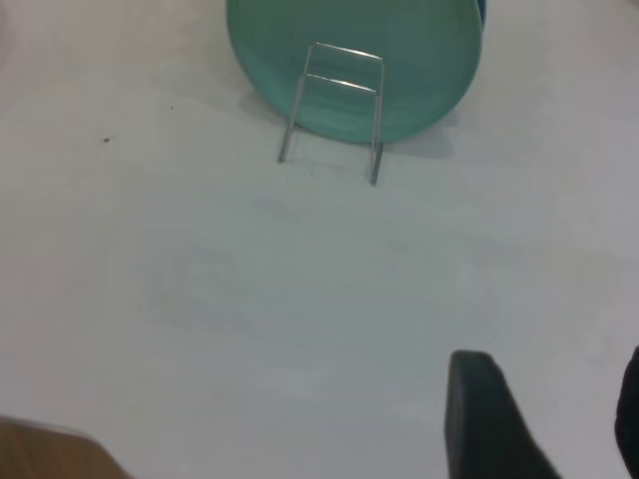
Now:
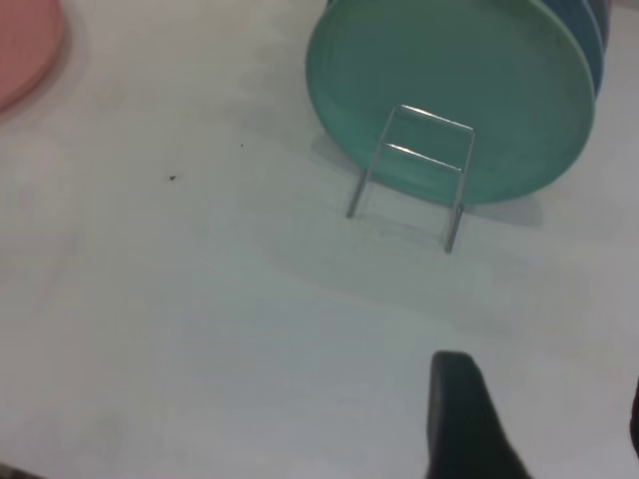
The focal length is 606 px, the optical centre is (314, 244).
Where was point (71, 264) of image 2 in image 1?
[13, 224]
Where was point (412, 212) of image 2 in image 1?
[337, 154]
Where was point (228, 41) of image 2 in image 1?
[148, 18]
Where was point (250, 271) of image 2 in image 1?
[191, 216]
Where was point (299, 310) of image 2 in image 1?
[242, 245]
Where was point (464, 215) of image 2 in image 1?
[384, 153]
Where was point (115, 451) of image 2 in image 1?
[76, 385]
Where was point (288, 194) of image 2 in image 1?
[220, 146]
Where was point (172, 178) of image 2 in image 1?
[105, 140]
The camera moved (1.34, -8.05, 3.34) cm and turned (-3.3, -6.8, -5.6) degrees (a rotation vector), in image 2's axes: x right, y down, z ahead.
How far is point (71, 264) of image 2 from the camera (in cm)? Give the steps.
Same point in image 1: (13, 224)
Lens distortion: small
Corrected for the turn = (13, 224) rotated by (3.3, 6.8, 5.6) degrees = (102, 166)
Parallax in y = 166 - 264 = -98 px
Pixels from centre = 166 - 244 = -78 px
Depth = (focal length * move down - pixels from centre * move ahead) / parallax = (606 * (-8.05) - (-78) * 3.34) / (-98) = (-4878.3 - (-260.52)) / (-98) = -4617.78 / (-98) = 47.1 cm
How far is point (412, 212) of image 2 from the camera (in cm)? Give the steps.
Same point in image 1: (337, 154)
Lens distortion: small
Corrected for the turn = (337, 154) rotated by (3.3, 6.8, 5.6) degrees = (421, 123)
Parallax in y = 123 - 212 = -89 px
Pixels from centre = 123 - 244 = -121 px
Depth = (focal length * move down - pixels from centre * move ahead) / parallax = (606 * (-8.05) - (-121) * 3.34) / (-89) = (-4878.3 - (-404.14)) / (-89) = -4474.16 / (-89) = 50.3 cm
